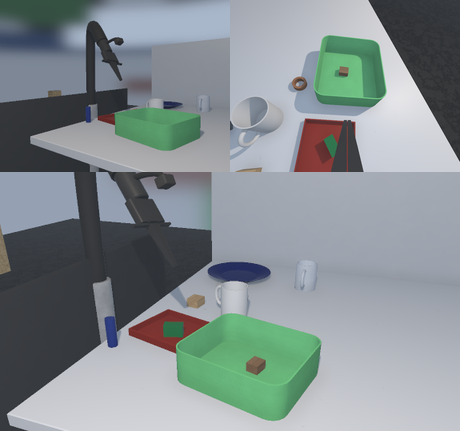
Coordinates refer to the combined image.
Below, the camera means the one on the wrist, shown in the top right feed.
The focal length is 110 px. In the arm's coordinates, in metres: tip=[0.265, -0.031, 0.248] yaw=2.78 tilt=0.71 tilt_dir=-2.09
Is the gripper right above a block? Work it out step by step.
Block: pixel (331, 145)
Going straight down, the gripper lands at: (339, 133)
Error right in the picture ≈ -0.023 m
Error up in the picture ≈ -0.031 m
Picture right, in the arm's axes = (cos(yaw), sin(yaw)) = (cos(2.78), sin(2.78)) = (-0.935, 0.354)
Picture up, in the arm's axes = (-sin(yaw), cos(yaw)) = (-0.354, -0.935)
Move = error right × picture right + error up × picture up = -0.023 × (-0.935, 0.354) + (-0.031) × (-0.354, -0.935) = (0.032, 0.021) m
Goal = tip + move = (0.265, -0.031) + (0.032, 0.021) = (0.297, -0.010) m
Distance to move = √(0.032² + 0.021²) = 0.038 m
Lined up (within 0.02 m)? 0.038 ≥ 0.02, so no
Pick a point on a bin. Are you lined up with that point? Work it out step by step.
Bin: pixel (358, 77)
Going straight down, the gripper lands at: (339, 133)
Error right in the picture ≈ 0.071 m
Error up in the picture ≈ 0.211 m
Picture right, in the arm's axes = (cos(yaw), sin(yaw)) = (cos(2.78), sin(2.78)) = (-0.935, 0.354)
Picture up, in the arm's axes = (-sin(yaw), cos(yaw)) = (-0.354, -0.935)
Move = error right × picture right + error up × picture up = 0.071 × (-0.935, 0.354) + 0.211 × (-0.354, -0.935) = (-0.141, -0.172) m
Goal = tip + move = (0.265, -0.031) + (-0.141, -0.172) = (0.124, -0.203) m
Distance to move = √((-0.141)² + (-0.172)²) = 0.222 m
Lined up (within 0.02 m)? 0.222 ≥ 0.02, so no
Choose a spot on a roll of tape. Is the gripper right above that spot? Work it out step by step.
Roll of tape: pixel (298, 80)
Going straight down, the gripper lands at: (339, 133)
Error right in the picture ≈ -0.155 m
Error up in the picture ≈ 0.176 m
Picture right, in the arm's axes = (cos(yaw), sin(yaw)) = (cos(2.78), sin(2.78)) = (-0.935, 0.354)
Picture up, in the arm's axes = (-sin(yaw), cos(yaw)) = (-0.354, -0.935)
Move = error right × picture right + error up × picture up = -0.155 × (-0.935, 0.354) + 0.176 × (-0.354, -0.935) = (0.083, -0.219) m
Goal = tip + move = (0.265, -0.031) + (0.083, -0.219) = (0.348, -0.250) m
Distance to move = √(0.083² + (-0.219)²) = 0.234 m
Lined up (within 0.02 m)? 0.234 ≥ 0.02, so no
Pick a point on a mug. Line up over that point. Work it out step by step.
Mug: pixel (253, 115)
Going straight down, the gripper lands at: (339, 133)
Error right in the picture ≈ -0.249 m
Error up in the picture ≈ 0.043 m
Picture right, in the arm's axes = (cos(yaw), sin(yaw)) = (cos(2.78), sin(2.78)) = (-0.935, 0.354)
Picture up, in the arm's axes = (-sin(yaw), cos(yaw)) = (-0.354, -0.935)
Move = error right × picture right + error up × picture up = -0.249 × (-0.935, 0.354) + 0.043 × (-0.354, -0.935) = (0.218, -0.128) m
Goal = tip + move = (0.265, -0.031) + (0.218, -0.128) = (0.483, -0.159) m
Distance to move = √(0.218² + (-0.128)²) = 0.253 m
Lined up before the move (within 0.02 m)? 0.253 ≥ 0.02, so no
